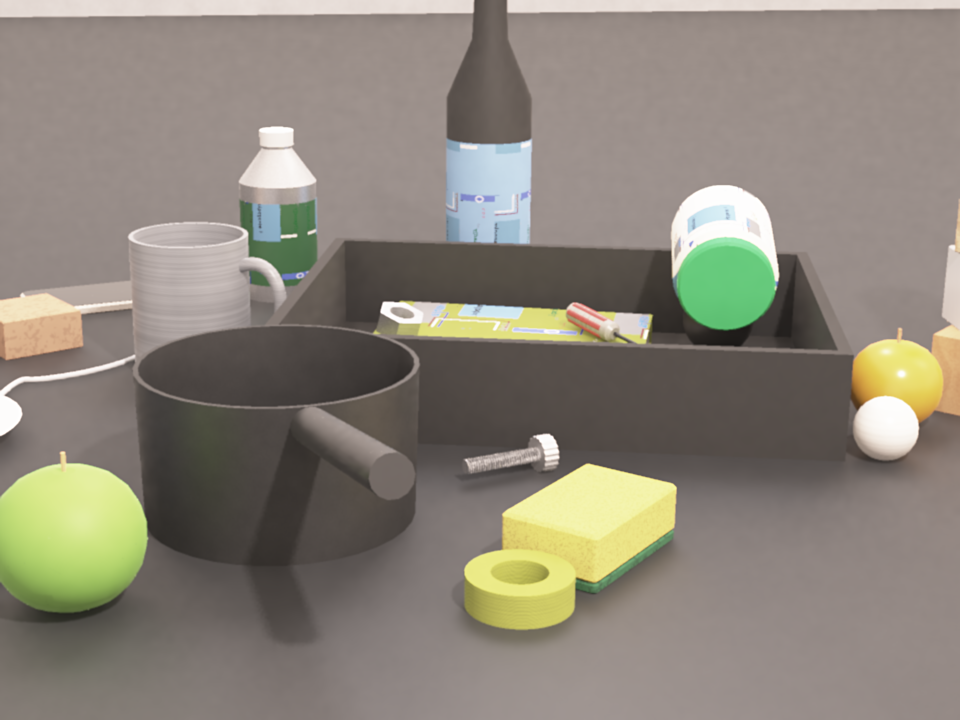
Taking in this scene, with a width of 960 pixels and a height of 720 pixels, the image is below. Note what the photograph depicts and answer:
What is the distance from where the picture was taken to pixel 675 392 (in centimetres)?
107.3

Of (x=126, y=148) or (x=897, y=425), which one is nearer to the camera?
(x=897, y=425)

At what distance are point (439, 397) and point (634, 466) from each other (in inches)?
5.54

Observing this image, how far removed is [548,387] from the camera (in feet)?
3.545

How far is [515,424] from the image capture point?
3.577 feet

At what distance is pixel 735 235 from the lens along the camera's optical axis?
118.9cm

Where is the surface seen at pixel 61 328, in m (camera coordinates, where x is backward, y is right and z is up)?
(-1.298, -0.340, 0.026)

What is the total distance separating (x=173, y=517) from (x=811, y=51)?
9.600 ft

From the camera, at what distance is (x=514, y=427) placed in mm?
1091

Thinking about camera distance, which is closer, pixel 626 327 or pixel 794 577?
pixel 794 577

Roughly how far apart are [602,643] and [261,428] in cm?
22.0

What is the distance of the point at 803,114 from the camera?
2.637 meters

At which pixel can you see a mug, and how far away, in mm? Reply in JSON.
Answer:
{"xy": [192, 281], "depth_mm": 1198}

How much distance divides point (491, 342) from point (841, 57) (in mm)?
2600

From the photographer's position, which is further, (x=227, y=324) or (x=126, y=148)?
(x=126, y=148)

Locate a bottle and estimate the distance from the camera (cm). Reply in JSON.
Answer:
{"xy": [279, 213], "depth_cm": 143.1}

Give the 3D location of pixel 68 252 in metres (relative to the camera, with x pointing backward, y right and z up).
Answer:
(-1.636, -0.422, 0.110)

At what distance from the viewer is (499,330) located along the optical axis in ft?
4.180

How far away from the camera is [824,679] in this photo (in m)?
0.784
